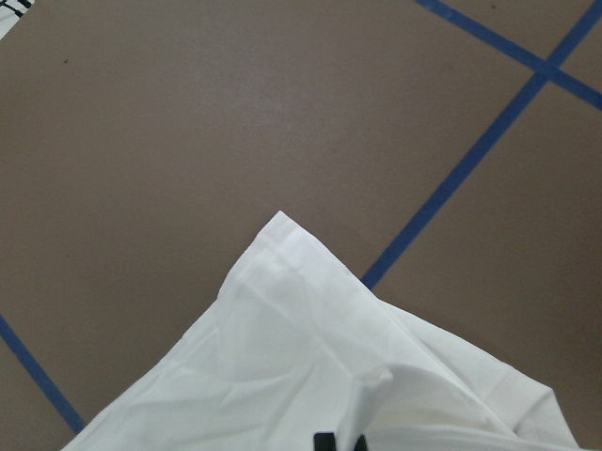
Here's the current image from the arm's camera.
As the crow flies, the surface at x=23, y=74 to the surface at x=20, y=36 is 0.044 meters.
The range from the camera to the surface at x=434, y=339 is 0.254 meters.
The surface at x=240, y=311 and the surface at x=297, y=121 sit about 0.143 meters from each other.
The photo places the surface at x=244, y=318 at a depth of 0.290 meters.
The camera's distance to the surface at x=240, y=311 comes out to 0.292 meters.
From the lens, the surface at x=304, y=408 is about 0.268 meters away.
